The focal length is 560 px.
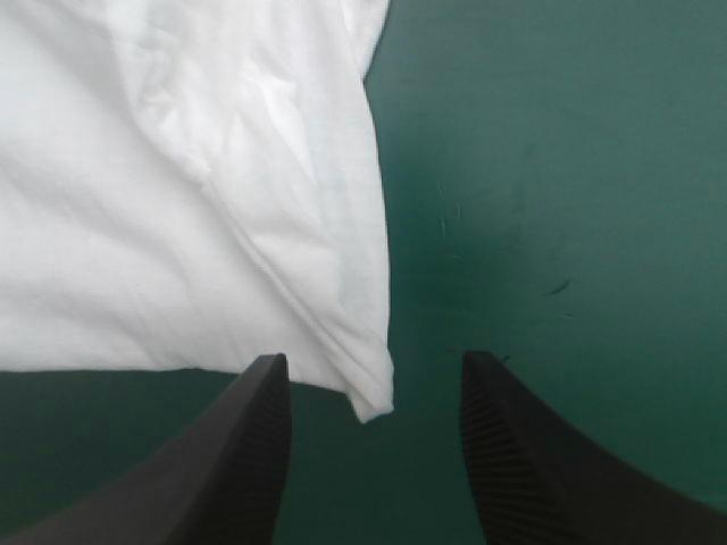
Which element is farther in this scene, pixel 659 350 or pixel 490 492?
pixel 659 350

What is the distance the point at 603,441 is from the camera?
0.657 feet

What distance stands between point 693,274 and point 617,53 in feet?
0.26

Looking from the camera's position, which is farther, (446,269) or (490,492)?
(446,269)

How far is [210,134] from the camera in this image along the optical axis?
188mm

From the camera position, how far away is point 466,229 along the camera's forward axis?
19.4cm

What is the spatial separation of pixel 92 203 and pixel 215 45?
0.221 feet

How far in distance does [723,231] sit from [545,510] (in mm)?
160

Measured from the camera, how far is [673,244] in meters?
0.19

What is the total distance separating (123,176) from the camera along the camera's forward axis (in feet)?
0.63

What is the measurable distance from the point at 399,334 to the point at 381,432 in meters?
0.04

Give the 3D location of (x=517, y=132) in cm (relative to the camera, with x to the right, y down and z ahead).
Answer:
(5.2, -3.8, 18.9)

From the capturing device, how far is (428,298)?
197 millimetres

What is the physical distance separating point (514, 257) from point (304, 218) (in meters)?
0.07

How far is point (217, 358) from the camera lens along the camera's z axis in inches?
7.73

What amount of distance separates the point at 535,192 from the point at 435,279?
0.148ft

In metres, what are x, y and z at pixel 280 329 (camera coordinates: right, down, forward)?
(-0.028, 0.029, 0.192)

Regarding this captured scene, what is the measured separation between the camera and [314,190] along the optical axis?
189mm

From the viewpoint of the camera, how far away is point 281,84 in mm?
184

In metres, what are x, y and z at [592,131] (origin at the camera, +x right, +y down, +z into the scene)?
(0.077, -0.038, 0.188)

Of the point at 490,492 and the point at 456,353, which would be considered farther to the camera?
the point at 456,353
